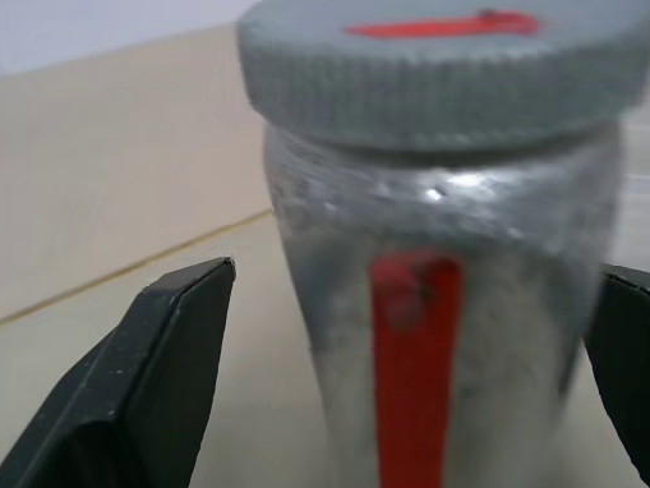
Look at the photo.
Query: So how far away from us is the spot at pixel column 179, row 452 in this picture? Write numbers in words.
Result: Seven centimetres.
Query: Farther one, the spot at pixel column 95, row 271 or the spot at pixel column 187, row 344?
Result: The spot at pixel column 95, row 271.
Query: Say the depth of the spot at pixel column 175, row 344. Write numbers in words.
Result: Seven centimetres.
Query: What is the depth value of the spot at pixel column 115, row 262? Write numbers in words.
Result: Twenty-two centimetres.
